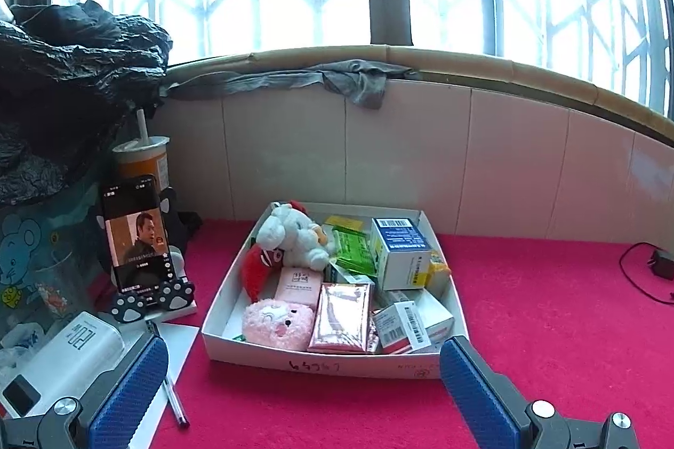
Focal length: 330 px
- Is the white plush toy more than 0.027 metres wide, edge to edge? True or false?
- True.
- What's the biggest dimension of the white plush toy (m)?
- Around 0.087 metres.
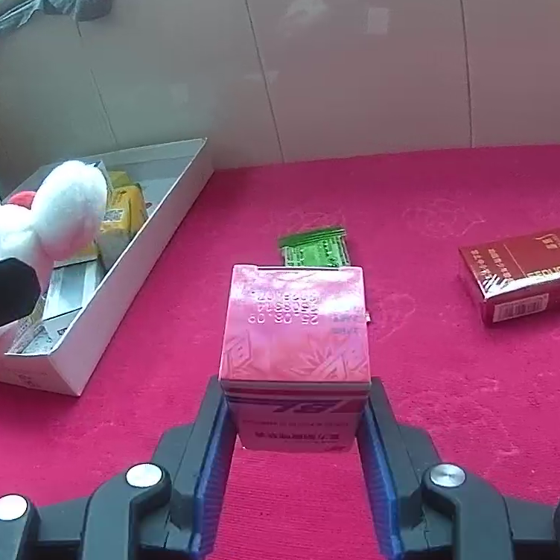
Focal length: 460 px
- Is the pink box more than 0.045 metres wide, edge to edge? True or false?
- False.
